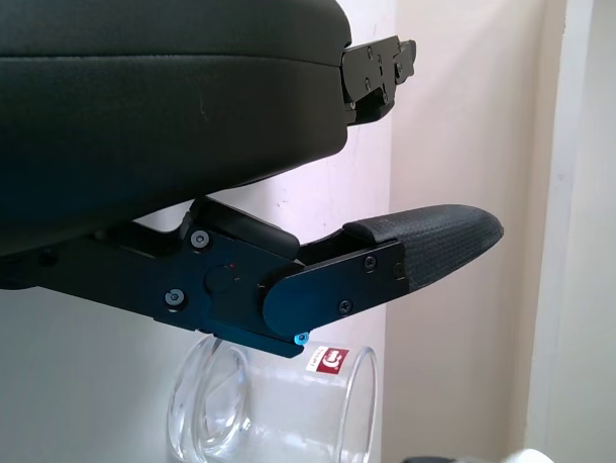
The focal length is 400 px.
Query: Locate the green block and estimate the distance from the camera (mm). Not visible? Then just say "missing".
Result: missing
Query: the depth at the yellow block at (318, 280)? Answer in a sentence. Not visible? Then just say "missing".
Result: missing
